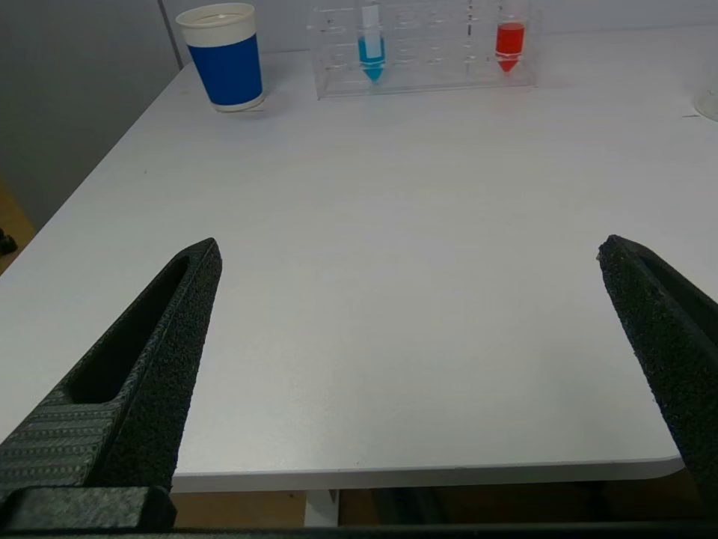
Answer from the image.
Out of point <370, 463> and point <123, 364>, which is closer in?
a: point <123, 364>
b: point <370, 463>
a
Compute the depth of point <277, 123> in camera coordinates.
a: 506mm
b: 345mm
a
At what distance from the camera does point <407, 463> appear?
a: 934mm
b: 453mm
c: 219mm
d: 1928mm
c
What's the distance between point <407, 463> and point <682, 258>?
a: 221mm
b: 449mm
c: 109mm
a
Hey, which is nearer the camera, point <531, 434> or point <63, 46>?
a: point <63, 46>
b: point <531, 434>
b
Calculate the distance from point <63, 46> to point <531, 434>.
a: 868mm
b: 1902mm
a
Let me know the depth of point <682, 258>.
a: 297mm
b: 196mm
a
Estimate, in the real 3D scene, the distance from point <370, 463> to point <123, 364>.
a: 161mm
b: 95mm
a
